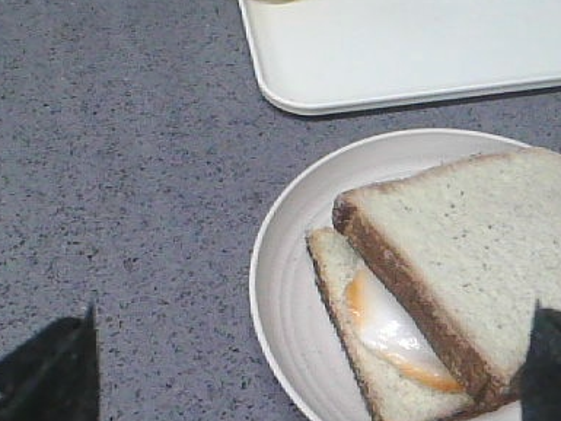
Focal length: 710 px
Seen from the camera, point (437, 316) lies at a depth of 11.3 inches.
From the viewpoint of this photo, point (420, 40) is 18.9 inches away.
Measured point to point, point (461, 123) and point (478, 399) are 7.9 inches apart.
